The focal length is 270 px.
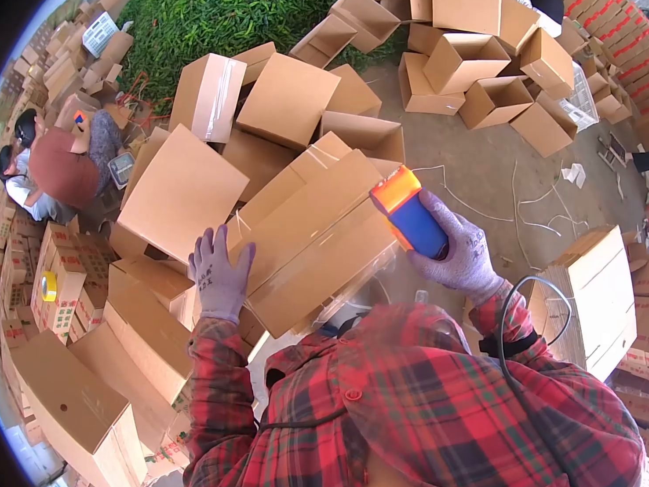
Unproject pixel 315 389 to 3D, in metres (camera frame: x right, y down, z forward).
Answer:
(-0.014, 0.146, 0.245)

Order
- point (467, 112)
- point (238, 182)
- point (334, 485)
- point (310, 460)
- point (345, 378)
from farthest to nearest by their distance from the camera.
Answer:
point (467, 112) > point (238, 182) > point (345, 378) > point (310, 460) > point (334, 485)

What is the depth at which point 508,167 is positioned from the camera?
4.085 ft

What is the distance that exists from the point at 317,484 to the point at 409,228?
0.293 metres

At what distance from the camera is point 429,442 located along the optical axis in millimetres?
152

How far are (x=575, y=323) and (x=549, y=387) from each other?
0.681 metres

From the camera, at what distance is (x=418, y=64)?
1.152m

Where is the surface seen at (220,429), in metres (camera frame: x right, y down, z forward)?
(-0.150, 0.237, 0.272)

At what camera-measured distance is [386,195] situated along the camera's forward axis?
321 mm

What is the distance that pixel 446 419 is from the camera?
0.169 meters

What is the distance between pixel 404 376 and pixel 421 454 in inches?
3.60

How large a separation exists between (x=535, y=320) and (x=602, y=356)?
0.324 m

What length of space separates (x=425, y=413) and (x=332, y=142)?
0.785 m

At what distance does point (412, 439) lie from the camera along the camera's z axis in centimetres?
15.8

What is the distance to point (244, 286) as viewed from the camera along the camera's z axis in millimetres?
392

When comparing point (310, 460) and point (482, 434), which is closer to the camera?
point (482, 434)

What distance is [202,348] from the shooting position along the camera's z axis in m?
0.317

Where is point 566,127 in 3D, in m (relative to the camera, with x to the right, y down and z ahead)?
(1.358, -0.711, 0.978)

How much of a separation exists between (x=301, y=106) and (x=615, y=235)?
1.304 meters

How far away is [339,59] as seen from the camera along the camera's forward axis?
1.422 m

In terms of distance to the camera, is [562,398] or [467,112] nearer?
[562,398]

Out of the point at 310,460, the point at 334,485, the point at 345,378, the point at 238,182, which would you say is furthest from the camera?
the point at 238,182
